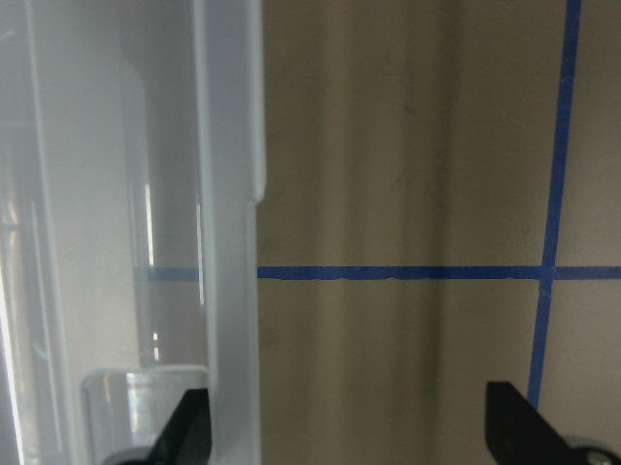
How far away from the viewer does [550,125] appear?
0.310 meters

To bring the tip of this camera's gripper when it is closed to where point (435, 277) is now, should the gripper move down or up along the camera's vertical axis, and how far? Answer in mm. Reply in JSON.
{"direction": "up", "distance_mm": 25}

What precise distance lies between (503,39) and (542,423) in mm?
263

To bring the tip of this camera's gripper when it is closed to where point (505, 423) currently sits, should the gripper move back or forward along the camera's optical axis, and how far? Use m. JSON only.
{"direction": "back", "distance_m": 0.029}

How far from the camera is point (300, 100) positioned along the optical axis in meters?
0.301

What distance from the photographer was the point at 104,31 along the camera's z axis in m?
0.280

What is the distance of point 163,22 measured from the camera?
0.938ft

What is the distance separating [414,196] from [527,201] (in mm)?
81

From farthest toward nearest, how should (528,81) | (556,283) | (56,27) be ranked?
(556,283), (528,81), (56,27)

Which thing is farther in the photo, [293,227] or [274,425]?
[274,425]

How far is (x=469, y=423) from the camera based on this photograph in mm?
350

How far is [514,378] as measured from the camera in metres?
0.344

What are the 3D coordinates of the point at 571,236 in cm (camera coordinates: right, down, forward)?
(18.7, 0.3, 32.5)

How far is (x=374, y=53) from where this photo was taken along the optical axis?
29.7 centimetres

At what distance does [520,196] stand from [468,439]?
19.3 centimetres

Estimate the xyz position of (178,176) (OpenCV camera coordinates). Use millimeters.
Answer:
(-91, -38, 306)

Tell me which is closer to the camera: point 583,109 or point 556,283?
point 583,109

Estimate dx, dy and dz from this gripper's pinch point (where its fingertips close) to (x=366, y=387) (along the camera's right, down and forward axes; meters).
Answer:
(0.029, 0.059, 0.181)

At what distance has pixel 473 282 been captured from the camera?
0.329 m

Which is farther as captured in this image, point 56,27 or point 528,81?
point 528,81

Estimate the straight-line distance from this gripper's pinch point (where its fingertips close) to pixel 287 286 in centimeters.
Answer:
16.8

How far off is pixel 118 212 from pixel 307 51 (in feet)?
0.539

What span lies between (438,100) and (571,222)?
132 millimetres

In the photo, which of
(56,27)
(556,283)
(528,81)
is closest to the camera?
(56,27)

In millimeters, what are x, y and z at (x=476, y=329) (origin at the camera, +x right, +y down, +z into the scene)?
(122, 73, 336)

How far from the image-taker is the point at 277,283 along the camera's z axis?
32.4cm

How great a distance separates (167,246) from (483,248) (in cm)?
22.4
